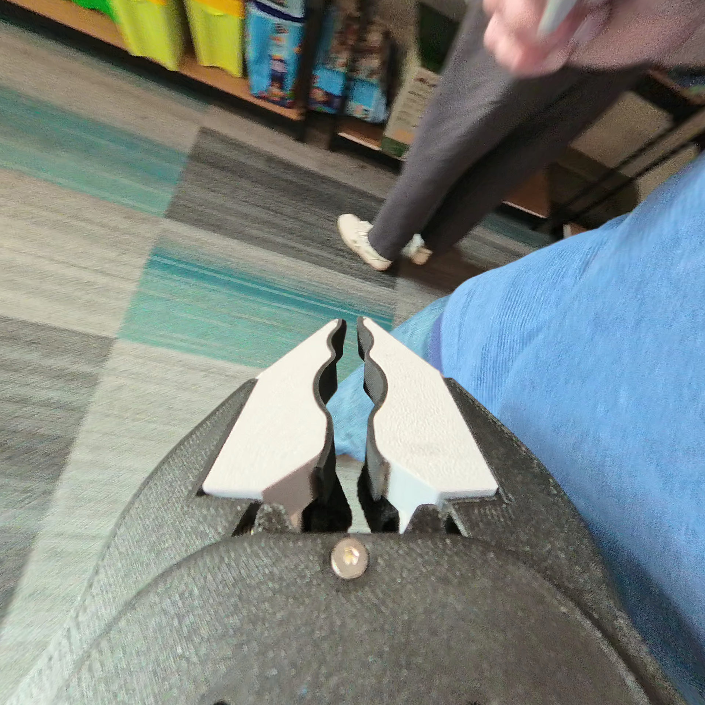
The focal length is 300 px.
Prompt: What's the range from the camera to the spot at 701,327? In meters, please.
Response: 0.103

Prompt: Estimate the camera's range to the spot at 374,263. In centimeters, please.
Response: 122.2

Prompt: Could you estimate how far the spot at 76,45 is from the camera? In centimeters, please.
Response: 109.6

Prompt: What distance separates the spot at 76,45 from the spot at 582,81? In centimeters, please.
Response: 167.7

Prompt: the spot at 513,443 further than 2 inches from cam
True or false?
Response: true

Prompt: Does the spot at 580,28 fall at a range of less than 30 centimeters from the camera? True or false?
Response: true

